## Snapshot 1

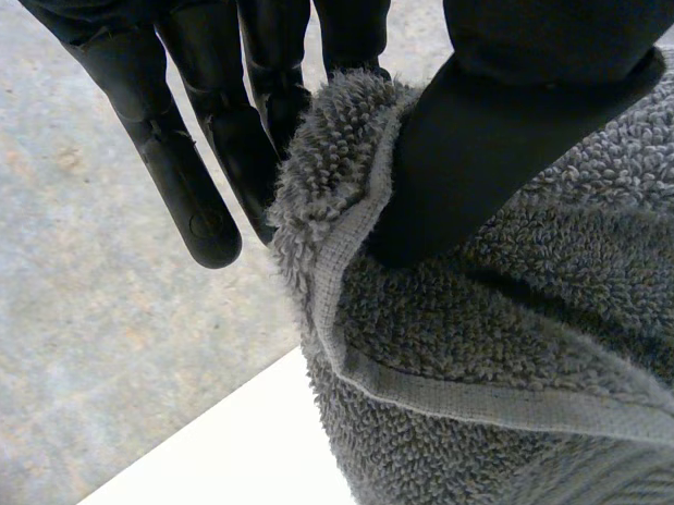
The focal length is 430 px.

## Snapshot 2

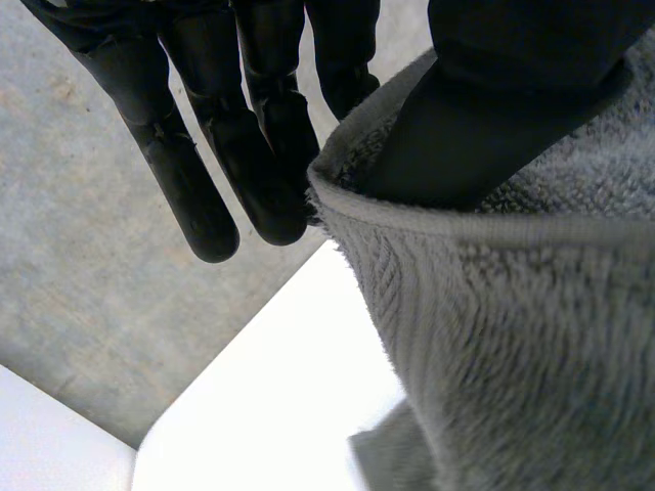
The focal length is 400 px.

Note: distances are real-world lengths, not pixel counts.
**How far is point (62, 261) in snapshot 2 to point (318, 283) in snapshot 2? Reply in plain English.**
approx 355 mm

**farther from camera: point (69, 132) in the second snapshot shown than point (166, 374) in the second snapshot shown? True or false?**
False.

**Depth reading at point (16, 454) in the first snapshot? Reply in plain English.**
Depth: 567 mm.

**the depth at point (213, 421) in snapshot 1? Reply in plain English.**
604 mm.

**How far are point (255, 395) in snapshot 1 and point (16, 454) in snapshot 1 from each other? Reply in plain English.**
322 mm

